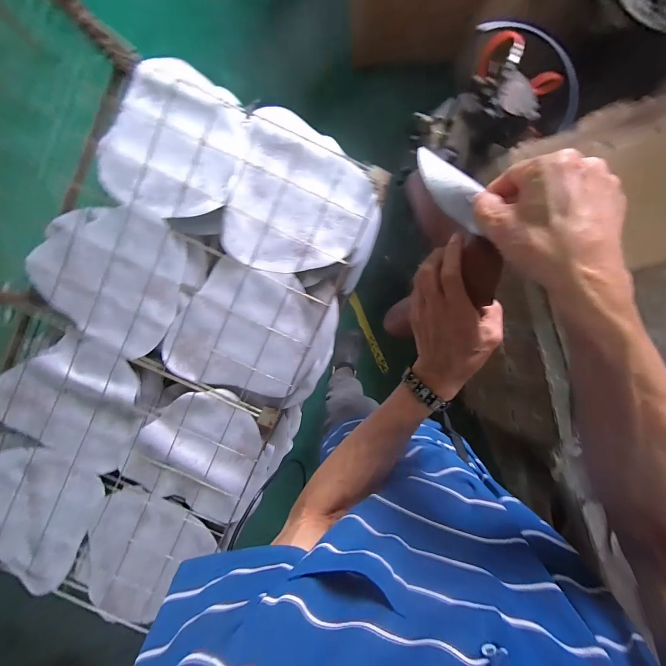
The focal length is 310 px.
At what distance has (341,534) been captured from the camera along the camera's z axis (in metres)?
0.31

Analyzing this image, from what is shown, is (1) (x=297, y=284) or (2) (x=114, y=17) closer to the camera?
(1) (x=297, y=284)

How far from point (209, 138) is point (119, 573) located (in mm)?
1010

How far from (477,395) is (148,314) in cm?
100.9

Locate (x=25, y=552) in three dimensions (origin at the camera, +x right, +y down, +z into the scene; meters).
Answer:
(-0.747, 0.532, 0.764)

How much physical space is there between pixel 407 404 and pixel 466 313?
12.9 centimetres

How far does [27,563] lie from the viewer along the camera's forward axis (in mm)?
759

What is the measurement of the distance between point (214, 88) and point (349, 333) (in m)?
0.94

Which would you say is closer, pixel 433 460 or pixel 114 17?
pixel 433 460

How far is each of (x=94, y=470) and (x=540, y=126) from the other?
4.854ft

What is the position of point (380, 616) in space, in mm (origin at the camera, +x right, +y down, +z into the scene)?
(36, 215, 238)

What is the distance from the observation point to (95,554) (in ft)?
2.56

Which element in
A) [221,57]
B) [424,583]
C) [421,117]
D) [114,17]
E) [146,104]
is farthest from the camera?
[114,17]

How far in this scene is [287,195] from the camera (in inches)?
26.30

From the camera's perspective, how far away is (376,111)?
1.37 metres

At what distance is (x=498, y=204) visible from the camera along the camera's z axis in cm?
25.2

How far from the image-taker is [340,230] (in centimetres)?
68.6

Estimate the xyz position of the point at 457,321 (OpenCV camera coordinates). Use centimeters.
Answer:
(13.1, -1.2, 33.3)

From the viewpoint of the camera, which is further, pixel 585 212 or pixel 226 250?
pixel 226 250

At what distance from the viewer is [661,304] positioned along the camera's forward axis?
0.66m

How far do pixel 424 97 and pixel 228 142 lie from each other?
1.02 m

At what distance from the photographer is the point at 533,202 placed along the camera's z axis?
0.22 meters

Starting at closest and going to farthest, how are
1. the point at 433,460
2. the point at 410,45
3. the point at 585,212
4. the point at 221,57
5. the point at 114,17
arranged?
the point at 585,212, the point at 433,460, the point at 410,45, the point at 221,57, the point at 114,17
